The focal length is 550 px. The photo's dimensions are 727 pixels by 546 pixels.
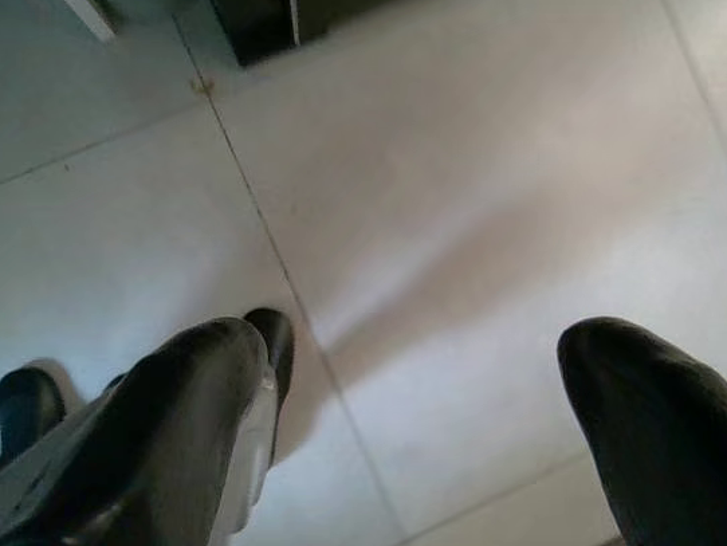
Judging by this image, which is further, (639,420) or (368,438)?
(368,438)

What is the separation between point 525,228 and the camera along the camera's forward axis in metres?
0.637

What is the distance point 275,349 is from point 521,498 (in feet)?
1.138

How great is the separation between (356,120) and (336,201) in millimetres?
95

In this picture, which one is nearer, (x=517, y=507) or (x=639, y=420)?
(x=639, y=420)

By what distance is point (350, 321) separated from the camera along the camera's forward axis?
2.055 ft

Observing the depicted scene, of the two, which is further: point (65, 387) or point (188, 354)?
point (65, 387)

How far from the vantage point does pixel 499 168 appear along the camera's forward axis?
0.631 m

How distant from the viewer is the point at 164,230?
0.608 metres

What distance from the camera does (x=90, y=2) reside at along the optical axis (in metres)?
0.533

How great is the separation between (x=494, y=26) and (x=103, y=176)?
47.4 centimetres

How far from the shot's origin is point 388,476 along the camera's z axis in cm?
63.8

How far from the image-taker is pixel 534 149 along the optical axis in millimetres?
636

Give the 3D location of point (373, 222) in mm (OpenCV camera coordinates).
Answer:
(11, -58, 622)

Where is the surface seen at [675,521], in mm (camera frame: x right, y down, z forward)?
(41, 32, 70)

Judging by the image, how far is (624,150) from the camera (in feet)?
2.141

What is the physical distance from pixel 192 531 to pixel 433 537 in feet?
2.116

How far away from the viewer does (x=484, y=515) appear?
645 mm

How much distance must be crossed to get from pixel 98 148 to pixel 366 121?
0.299 meters

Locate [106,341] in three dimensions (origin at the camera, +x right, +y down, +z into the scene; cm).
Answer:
(-28.9, 7.7, 60.8)

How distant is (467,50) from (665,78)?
252 mm
